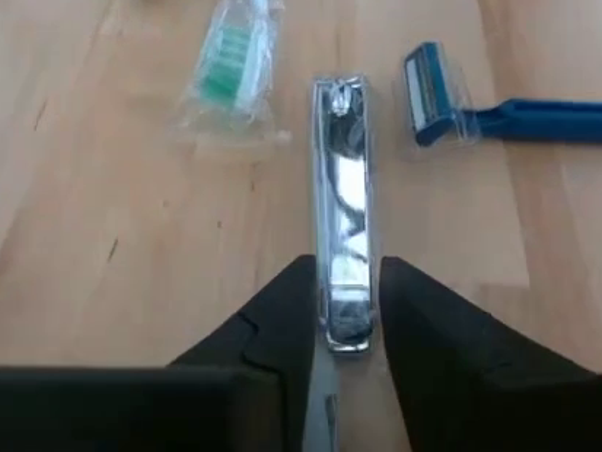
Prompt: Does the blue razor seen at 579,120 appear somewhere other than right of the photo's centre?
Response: no

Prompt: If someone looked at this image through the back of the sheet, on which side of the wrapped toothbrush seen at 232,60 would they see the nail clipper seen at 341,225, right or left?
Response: left

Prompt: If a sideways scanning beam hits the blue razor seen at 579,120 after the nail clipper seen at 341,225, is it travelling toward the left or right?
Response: right

